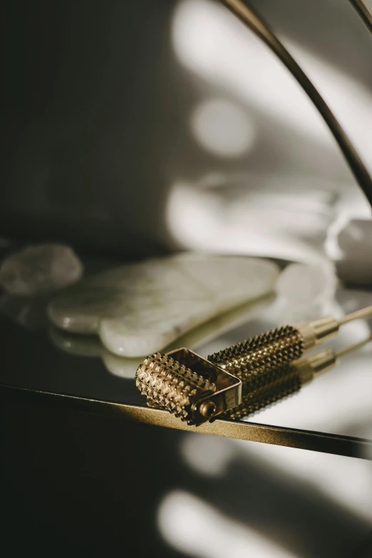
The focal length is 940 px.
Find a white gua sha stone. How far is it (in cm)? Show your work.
Position in the image: (159, 298)
Endpoints: (53, 322), (277, 273)
Span in the image = √((277 - 53)² + (322 - 273)²) = 229 px
Physical span ≈ 7.5 cm
Distance = focal length · physical span / span in the image = 940 · 7.5 / 229 = 30.8 cm
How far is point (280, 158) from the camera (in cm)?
33.5
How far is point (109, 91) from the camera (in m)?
0.348
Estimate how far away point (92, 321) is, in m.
0.292
